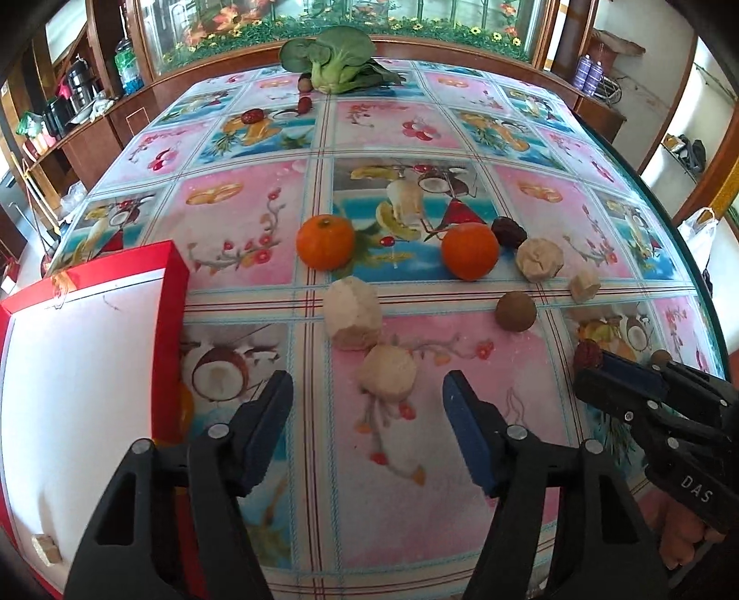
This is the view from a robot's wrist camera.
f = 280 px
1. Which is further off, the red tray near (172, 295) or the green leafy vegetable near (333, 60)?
The green leafy vegetable
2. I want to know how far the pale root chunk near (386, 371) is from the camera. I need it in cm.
About 12 centimetres
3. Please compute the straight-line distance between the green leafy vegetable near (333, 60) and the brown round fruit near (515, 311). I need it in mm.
About 355 millimetres
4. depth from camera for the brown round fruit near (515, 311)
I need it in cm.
About 13 centimetres
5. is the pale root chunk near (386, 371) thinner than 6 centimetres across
Yes
